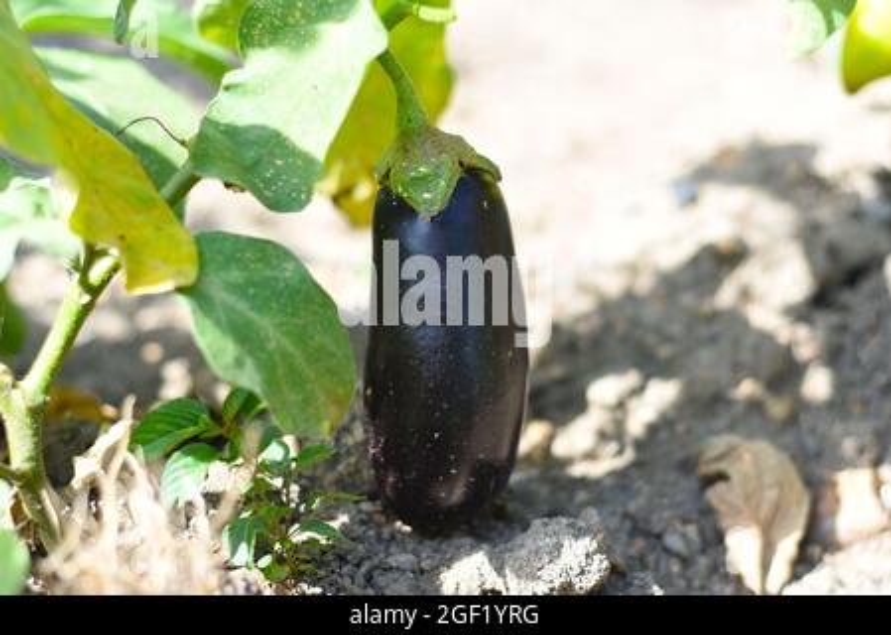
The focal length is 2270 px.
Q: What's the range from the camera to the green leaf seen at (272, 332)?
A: Roughly 101.4 centimetres.
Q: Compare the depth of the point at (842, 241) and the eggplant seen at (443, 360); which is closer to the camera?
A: The eggplant seen at (443, 360).
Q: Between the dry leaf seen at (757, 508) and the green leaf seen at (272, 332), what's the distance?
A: Roughly 32.1 centimetres.
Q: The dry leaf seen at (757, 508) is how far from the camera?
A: Roughly 120.2 centimetres.
